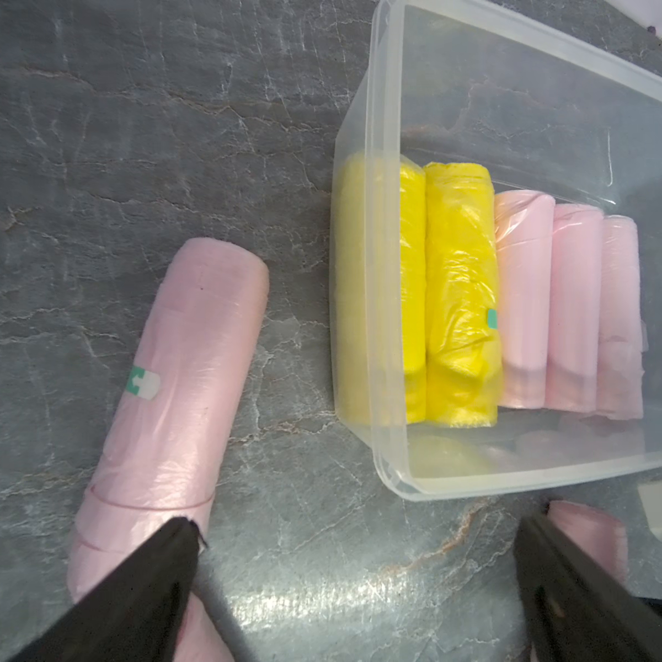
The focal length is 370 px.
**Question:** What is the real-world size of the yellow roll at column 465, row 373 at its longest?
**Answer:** 139 millimeters

